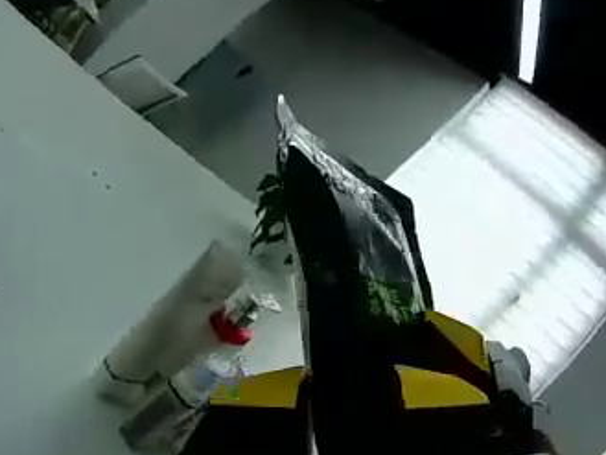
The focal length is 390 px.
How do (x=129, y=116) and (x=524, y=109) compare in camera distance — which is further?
(x=524, y=109)

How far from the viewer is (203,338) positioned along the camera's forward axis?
0.308 meters

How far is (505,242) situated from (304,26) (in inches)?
104.82

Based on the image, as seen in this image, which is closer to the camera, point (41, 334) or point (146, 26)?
point (41, 334)

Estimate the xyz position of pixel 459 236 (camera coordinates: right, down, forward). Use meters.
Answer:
(1.046, 0.074, 2.474)

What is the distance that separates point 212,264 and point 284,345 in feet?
1.790

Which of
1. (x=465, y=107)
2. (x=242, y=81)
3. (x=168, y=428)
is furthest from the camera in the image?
(x=242, y=81)

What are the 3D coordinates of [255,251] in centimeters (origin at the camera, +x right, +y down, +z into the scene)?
(-13.8, 6.9, 111.6)

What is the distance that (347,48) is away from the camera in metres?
3.160

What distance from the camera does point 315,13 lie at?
11.203ft

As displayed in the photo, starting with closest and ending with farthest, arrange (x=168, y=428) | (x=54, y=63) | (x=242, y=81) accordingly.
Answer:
(x=168, y=428)
(x=54, y=63)
(x=242, y=81)

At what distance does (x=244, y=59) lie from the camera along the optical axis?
3.467 m

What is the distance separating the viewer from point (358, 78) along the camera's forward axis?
9.941 feet

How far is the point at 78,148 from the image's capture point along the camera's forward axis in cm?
60.9

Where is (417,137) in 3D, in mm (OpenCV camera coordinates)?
(837, -663, 2732)

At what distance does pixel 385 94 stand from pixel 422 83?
1.033 ft

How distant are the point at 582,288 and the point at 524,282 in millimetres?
428

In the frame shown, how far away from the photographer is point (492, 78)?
2666 millimetres

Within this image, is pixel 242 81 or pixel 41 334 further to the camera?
pixel 242 81

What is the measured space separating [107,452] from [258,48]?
3.735 metres

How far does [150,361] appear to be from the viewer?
29.3 centimetres

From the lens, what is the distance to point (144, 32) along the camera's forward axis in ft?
8.002

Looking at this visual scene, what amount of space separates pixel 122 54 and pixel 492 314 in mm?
3147
